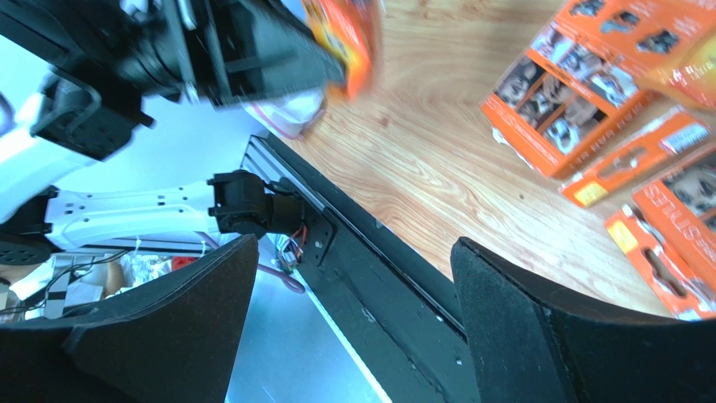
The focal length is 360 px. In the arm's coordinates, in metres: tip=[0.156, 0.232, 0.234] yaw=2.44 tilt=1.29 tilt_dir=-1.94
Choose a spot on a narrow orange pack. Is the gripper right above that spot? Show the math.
Narrow orange pack: pixel (674, 133)
Going straight down, the gripper lands at: (564, 265)
Gap right in the image ~ 0.087 m
Gap up in the image ~ 0.074 m
Image right, in the arm's axes = (cos(yaw), sin(yaw)) = (cos(2.44), sin(2.44)) = (-0.764, 0.645)
Image up, in the arm's axes = (-sin(yaw), cos(yaw)) = (-0.645, -0.764)
Move = gap right * image right + gap up * image up = 0.087 * (-0.764, 0.645) + 0.074 * (-0.645, -0.764) = (-0.114, 0.000) m
Target = tip + move = (0.156, 0.232) + (-0.114, 0.000) = (0.042, 0.232) m
Length of the move = sqrt((-0.114)**2 + 0.000**2) = 0.114 m
Lined up (within 0.02 m)? 0.114 >= 0.02, so no
